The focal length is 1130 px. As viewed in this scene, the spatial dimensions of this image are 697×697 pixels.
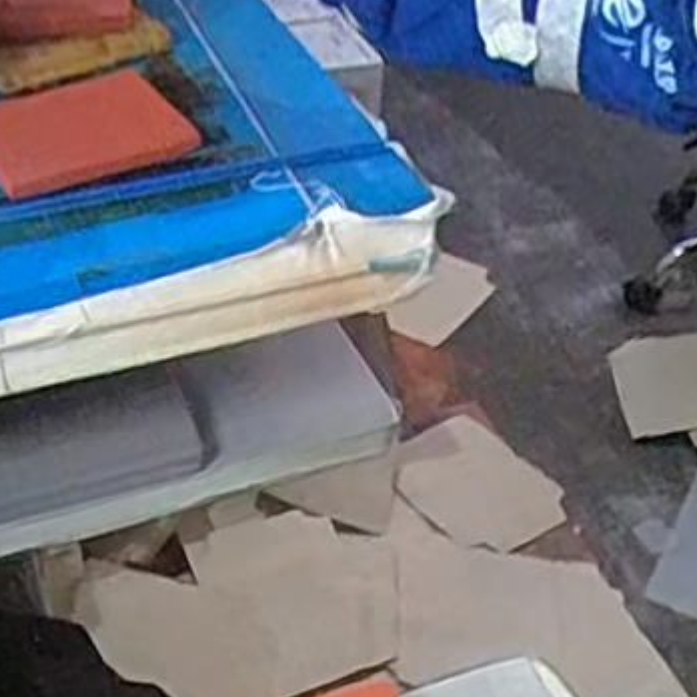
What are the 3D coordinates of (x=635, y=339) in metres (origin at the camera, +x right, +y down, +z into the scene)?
(0.541, -0.015, 2.191)

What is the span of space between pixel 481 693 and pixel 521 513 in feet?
4.492

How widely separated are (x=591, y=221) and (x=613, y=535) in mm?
930

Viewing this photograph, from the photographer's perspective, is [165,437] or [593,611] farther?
[593,611]

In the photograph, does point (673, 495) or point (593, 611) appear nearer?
point (593, 611)

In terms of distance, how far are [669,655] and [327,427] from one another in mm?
1165

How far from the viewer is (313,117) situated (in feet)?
1.792

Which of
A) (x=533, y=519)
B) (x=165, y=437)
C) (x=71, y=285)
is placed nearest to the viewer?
(x=71, y=285)

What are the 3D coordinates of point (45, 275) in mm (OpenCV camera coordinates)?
(-121, -29, 445)

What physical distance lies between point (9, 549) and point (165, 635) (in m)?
0.972

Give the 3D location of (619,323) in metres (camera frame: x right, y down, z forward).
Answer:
(0.522, -0.047, 2.239)

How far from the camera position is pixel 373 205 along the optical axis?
48.7 centimetres

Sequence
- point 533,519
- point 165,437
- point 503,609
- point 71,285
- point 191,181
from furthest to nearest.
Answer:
point 533,519 > point 503,609 > point 165,437 > point 191,181 > point 71,285

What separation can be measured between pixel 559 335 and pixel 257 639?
98.0 cm

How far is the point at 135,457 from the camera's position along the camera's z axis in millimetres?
539

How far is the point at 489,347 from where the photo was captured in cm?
219.9

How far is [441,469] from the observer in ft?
6.038

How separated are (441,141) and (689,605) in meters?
1.238

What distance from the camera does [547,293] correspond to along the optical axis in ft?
7.681

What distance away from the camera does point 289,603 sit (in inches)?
60.61

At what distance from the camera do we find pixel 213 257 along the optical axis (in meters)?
0.460

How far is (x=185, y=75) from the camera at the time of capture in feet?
1.913
